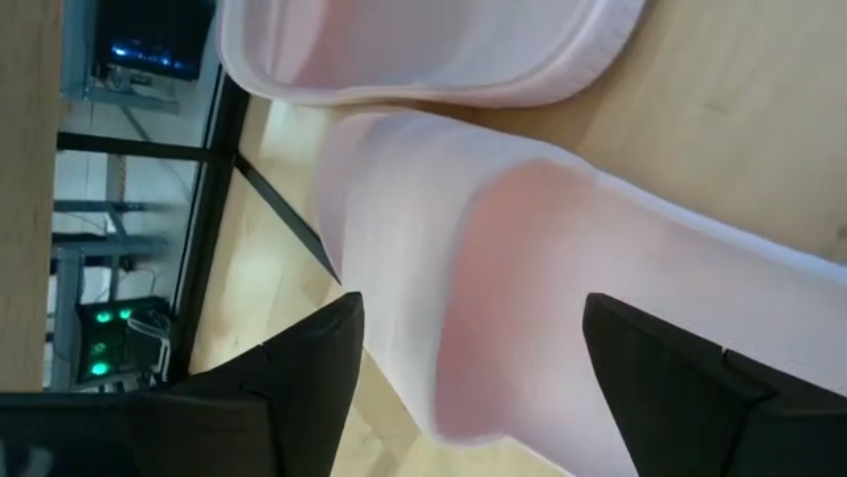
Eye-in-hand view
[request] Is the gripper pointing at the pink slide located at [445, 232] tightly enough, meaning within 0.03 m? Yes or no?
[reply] Yes
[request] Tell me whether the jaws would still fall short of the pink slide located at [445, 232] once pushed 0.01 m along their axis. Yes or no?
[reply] Yes
